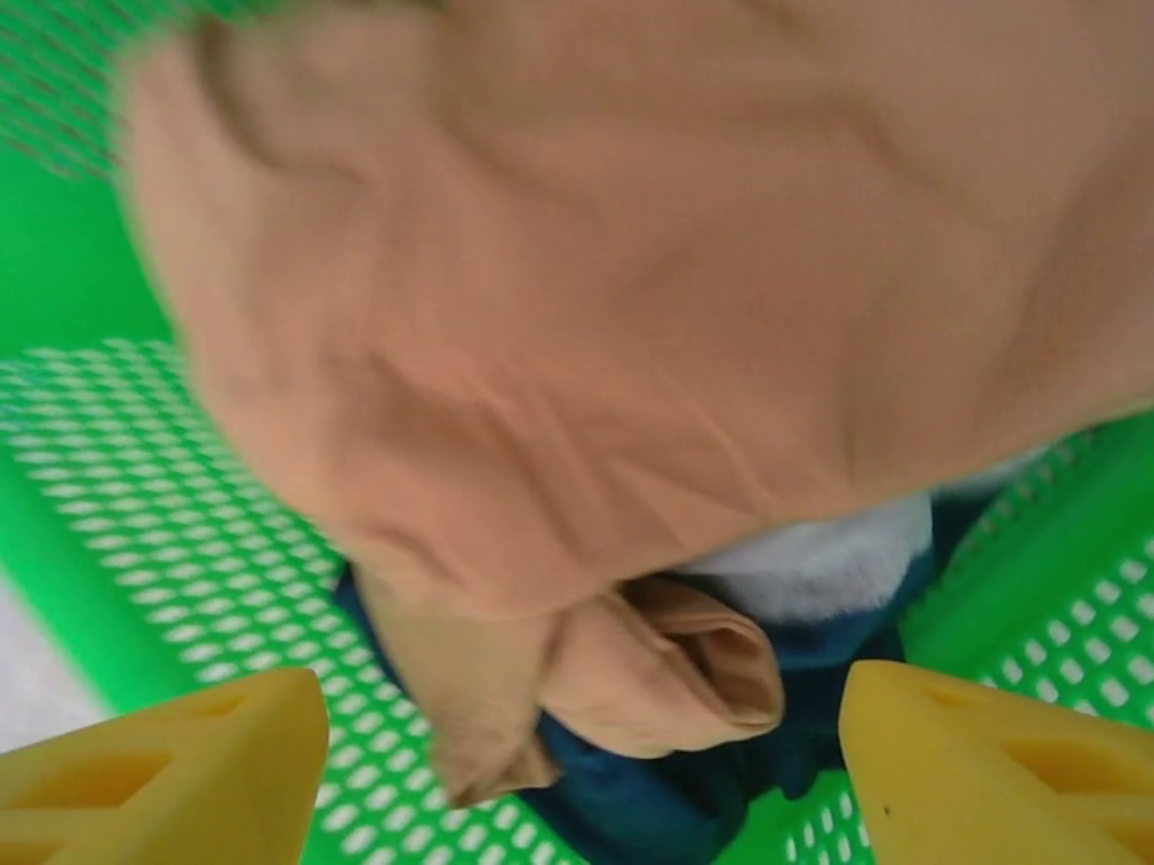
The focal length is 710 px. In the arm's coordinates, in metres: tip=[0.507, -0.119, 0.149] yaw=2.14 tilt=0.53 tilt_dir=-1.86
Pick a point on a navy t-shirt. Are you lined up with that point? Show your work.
Navy t-shirt: pixel (668, 801)
Going straight down, the gripper lands at: (685, 578)
Offset right in the image ≈ -0.009 m
Offset up in the image ≈ -0.064 m
Image right, in the arm's axes = (cos(yaw), sin(yaw)) = (cos(2.14), sin(2.14)) = (-0.539, 0.842)
Image up, in the arm's axes = (-sin(yaw), cos(yaw)) = (-0.842, -0.539)
Move = offset right × image right + offset up × image up = -0.009 × (-0.539, 0.842) + (-0.064) × (-0.842, -0.539) = (0.059, 0.027) m
New position = tip + move = (0.507, -0.119) + (0.059, 0.027) = (0.566, -0.092) m
Length of the move = √(0.059² + 0.027²) = 0.065 m
Lined up (within 0.02 m)? 0.065 ≥ 0.02, so no
